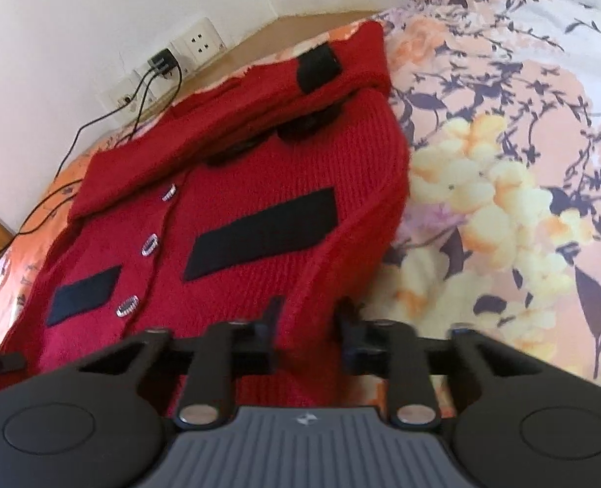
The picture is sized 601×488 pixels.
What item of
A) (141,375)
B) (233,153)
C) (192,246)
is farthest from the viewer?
(233,153)

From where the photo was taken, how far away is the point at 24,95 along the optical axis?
1.680 ft

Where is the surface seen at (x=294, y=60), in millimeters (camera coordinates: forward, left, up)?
(419, 8, 227)

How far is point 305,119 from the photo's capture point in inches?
12.40

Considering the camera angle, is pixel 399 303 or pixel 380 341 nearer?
pixel 380 341

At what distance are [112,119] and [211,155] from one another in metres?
0.430

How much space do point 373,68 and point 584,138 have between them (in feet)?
0.619

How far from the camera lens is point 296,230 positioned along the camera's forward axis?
0.771 feet

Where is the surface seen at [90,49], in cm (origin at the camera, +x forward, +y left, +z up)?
(54.9, 40.7, 36.4)

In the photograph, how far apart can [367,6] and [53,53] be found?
58.3 centimetres

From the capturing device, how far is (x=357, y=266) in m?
0.139

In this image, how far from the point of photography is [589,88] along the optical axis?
202 mm

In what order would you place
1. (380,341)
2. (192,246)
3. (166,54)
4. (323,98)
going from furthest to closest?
(166,54), (323,98), (192,246), (380,341)

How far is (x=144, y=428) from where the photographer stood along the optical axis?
0.053 metres

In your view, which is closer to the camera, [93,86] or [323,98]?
[323,98]

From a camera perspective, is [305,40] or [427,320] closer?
[427,320]

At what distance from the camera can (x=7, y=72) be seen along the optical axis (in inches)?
18.46

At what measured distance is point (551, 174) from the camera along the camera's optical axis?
0.184m

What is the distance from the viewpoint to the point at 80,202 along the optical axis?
414mm

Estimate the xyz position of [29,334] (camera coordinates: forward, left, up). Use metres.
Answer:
(0.312, 0.293, -0.104)

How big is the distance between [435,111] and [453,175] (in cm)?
7.8

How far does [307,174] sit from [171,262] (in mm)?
126

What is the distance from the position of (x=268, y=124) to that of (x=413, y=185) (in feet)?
0.546
